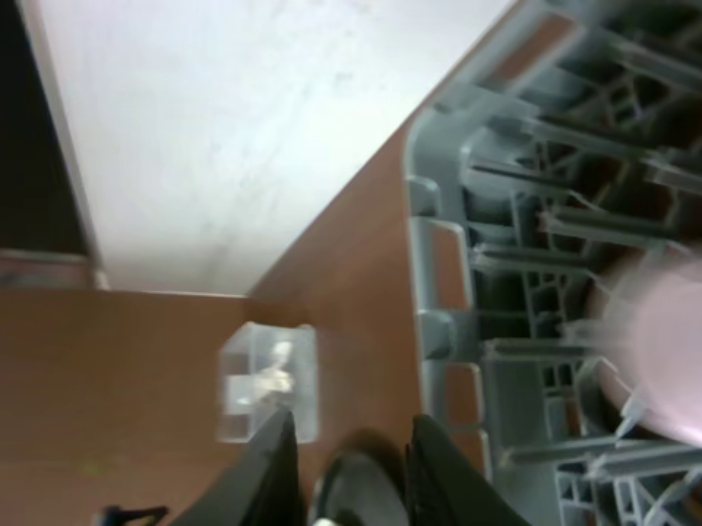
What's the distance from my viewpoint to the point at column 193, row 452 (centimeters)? Around 118.7 cm.
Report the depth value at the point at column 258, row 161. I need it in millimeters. Around 631 mm.
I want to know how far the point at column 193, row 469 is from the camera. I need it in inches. Around 46.2 in.
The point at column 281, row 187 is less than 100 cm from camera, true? Yes.
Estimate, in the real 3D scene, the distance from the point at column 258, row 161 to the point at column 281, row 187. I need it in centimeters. Around 8.5 cm.
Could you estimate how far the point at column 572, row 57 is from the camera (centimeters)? Around 26.7 cm.
